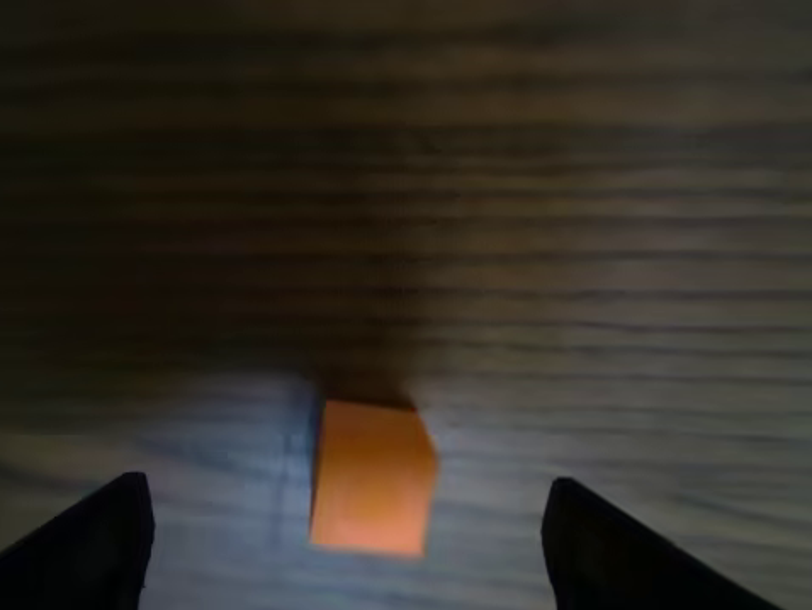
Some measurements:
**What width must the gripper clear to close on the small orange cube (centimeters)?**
2.6 centimeters

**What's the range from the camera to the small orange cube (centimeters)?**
12.5 centimeters

